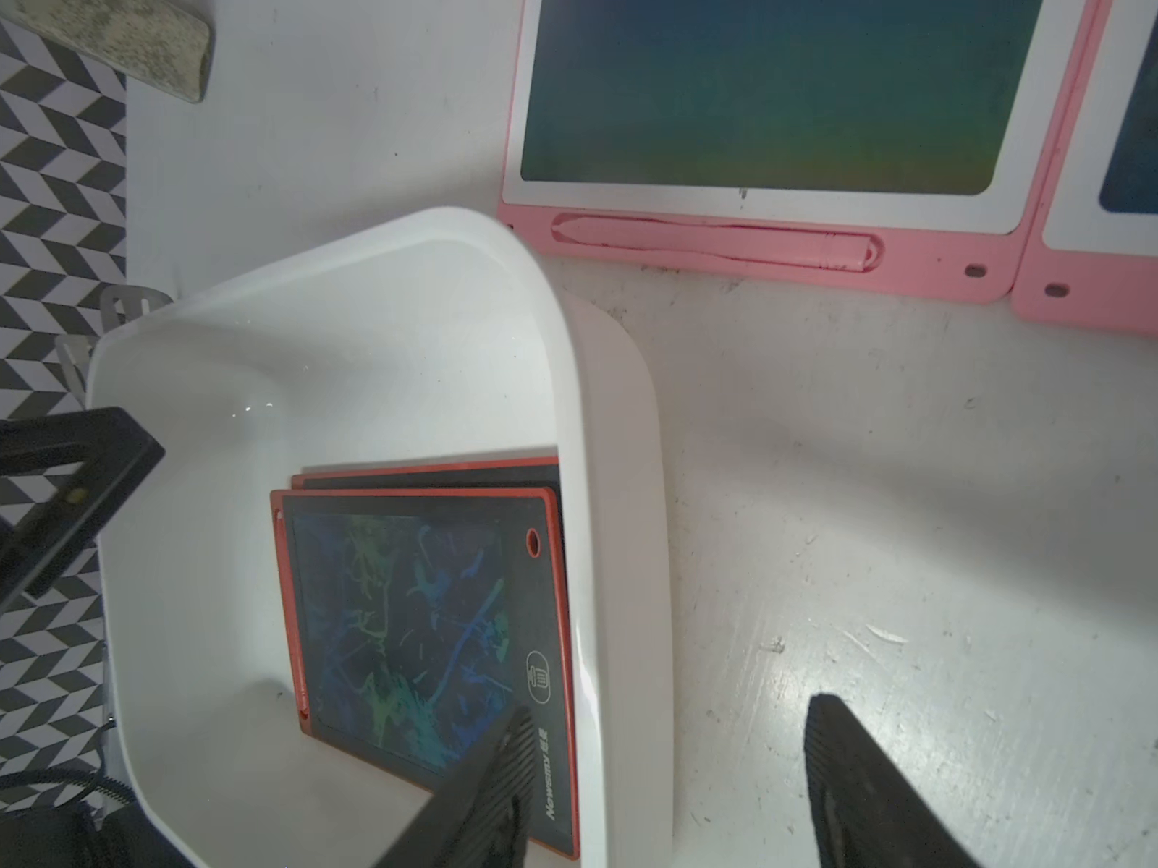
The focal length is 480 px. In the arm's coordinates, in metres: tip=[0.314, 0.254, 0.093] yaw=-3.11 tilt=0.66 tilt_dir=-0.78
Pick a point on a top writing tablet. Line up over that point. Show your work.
Top writing tablet: at (404, 602)
Where the gripper would land: (742, 604)
Gap right in the picture ≈ -0.156 m
Gap up in the picture ≈ -0.018 m
Picture right, in the arm's axes = (cos(yaw), sin(yaw)) = (cos(-3.11), sin(-3.11)) = (-1.000, -0.032)
Picture up, in the arm's axes = (-sin(yaw), cos(yaw)) = (0.032, -1.000)
Move = gap right × picture right + gap up × picture up = -0.156 × (-1.000, -0.032) + (-0.018) × (0.032, -1.000) = (0.155, 0.023) m
Target = tip + move = (0.314, 0.254) + (0.155, 0.023) = (0.469, 0.277) m
Distance to move = √(0.155² + 0.023²) = 0.157 m
Already lined up (within 0.02 m)? 0.157 ≥ 0.02, so no
